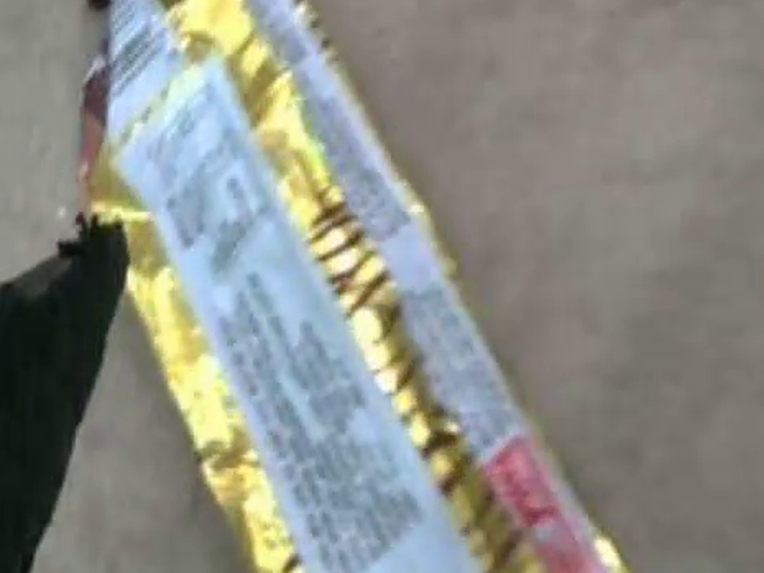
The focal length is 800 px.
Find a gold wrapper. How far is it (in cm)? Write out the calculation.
Location: (342, 350)
Endpoints: (167, 386), (438, 235)
Size in pixels = √((438 − 167)² + (386 − 235)²) = 310 px
Physical size ≈ 7.4 cm
Distance from the camera = focal length × physical size / size in pixels = 800 × 7.4 / 310 = 19.1 cm
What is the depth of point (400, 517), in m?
0.19
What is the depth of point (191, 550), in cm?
20.2
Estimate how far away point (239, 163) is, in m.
0.20
